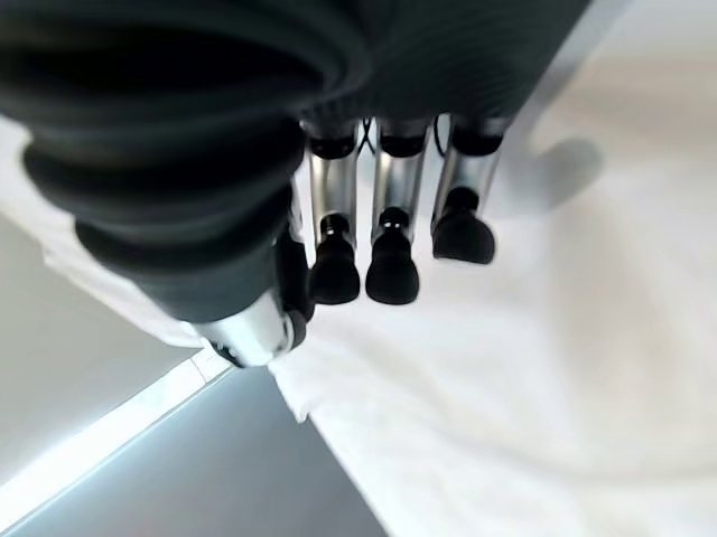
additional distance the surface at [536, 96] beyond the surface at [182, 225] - 9.6 cm.
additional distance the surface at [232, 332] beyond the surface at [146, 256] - 3.2 cm.
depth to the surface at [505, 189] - 18.7 cm.
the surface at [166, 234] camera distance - 6.3 cm.
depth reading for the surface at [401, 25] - 6.1 cm.
